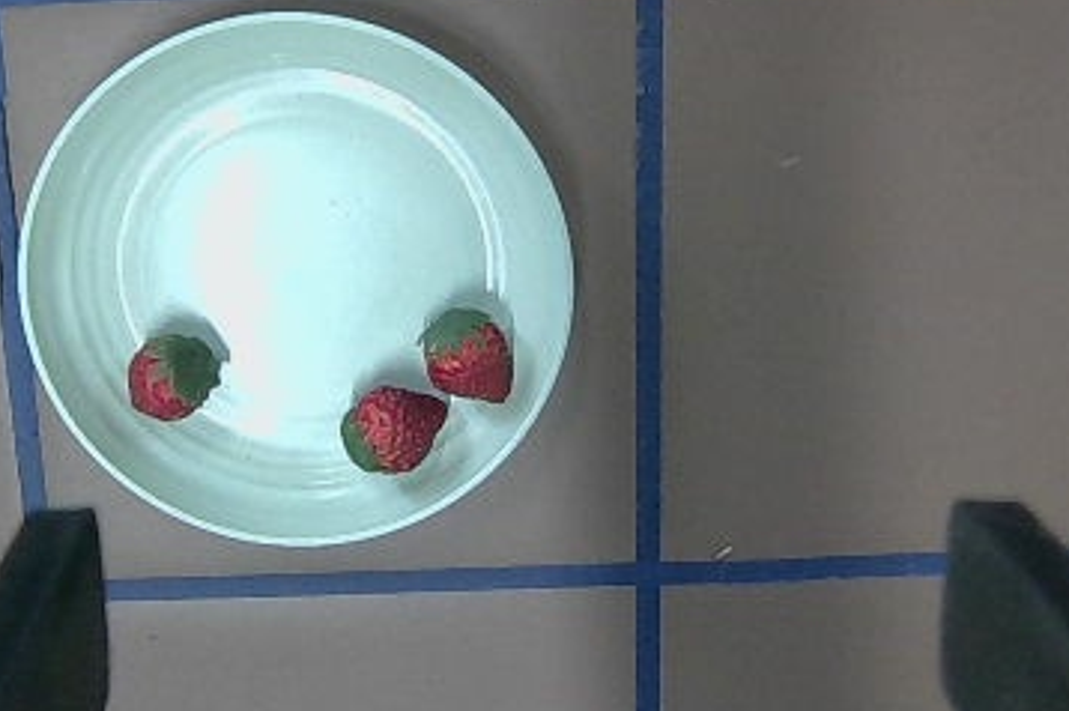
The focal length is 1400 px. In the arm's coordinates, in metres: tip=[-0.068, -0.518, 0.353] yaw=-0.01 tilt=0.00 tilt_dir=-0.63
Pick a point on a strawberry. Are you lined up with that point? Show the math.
Strawberry: pixel (392, 422)
Going straight down, the gripper lands at: (474, 107)
Gap right in the image ≈ -0.031 m
Gap up in the image ≈ -0.113 m
Image right, in the arm's axes = (cos(yaw), sin(yaw)) = (cos(-0.01), sin(-0.01)) = (1.000, -0.010)
Image up, in the arm's axes = (-sin(yaw), cos(yaw)) = (0.010, 1.000)
Move = gap right · image right + gap up · image up = -0.031 · (1.000, -0.010) + (-0.113) · (0.010, 1.000) = (-0.032, -0.113) m
New position = tip + move = (-0.068, -0.518) + (-0.032, -0.113) = (-0.100, -0.631) m
Distance to move = √((-0.032)² + (-0.113)²) = 0.117 m
Lined up (within 0.02 m)? 0.117 ≥ 0.02, so no
